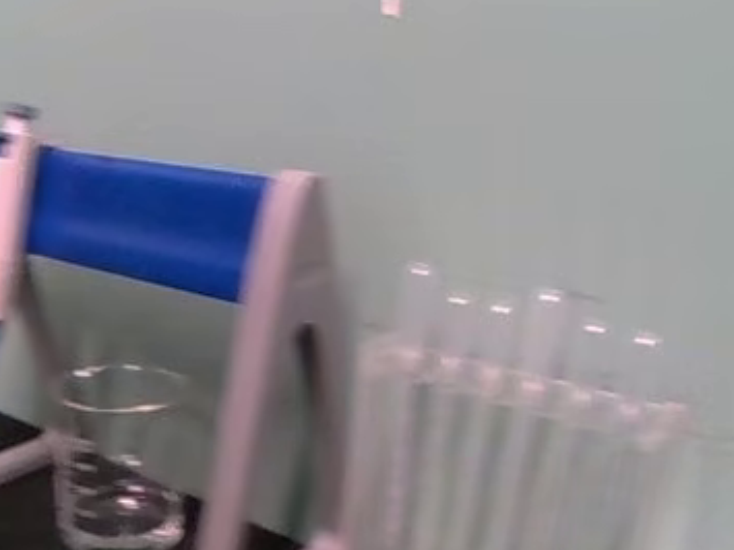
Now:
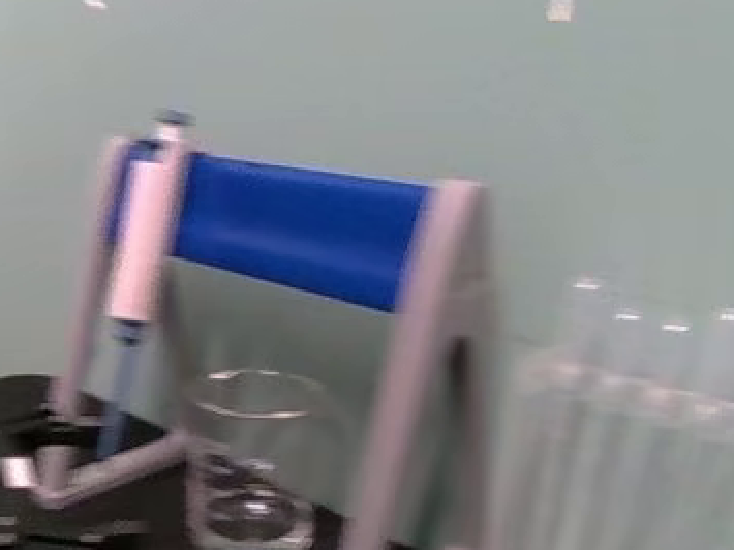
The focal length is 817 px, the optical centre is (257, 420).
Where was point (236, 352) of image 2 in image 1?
[108, 350]
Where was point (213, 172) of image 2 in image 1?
[64, 166]
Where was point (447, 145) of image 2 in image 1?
[294, 139]
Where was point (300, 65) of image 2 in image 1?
[152, 60]
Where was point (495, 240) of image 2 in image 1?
[342, 231]
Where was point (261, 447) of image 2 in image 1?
[131, 443]
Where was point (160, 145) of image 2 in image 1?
[7, 139]
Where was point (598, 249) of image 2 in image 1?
[436, 237]
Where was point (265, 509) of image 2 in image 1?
[137, 504]
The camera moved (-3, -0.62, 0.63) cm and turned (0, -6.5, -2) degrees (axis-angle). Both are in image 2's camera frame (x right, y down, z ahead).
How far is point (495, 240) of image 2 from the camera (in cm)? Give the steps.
Same point in image 1: (342, 231)
Lens distortion: small
Without the rotation = (342, 231) rotated by (0, 6.5, 2) degrees = (444, 232)
Parallax in x = 444 - 495 = -51 px
Pixels from centre = 444 - 257 = 187 px
Depth = (focal length * move right - pixels from centre * move ahead) / parallax = (817 * (-3) - 187 * 0.63) / (-51) = (-2451 - 117.81) / (-51) = -2568.81 / (-51) = 50.4 cm
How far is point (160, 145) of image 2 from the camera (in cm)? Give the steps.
Same point in image 1: (7, 139)
Lens distortion: small
Without the rotation = (7, 139) rotated by (0, 6.5, 2) degrees = (115, 140)
Parallax in x = 115 - 160 = -45 px
Pixels from centre = 115 - 257 = -142 px
Depth = (focal length * move right - pixels from centre * move ahead) / parallax = (817 * (-3) - (-142) * 0.63) / (-45) = (-2451 - (-89.46)) / (-45) = -2361.54 / (-45) = 52.5 cm
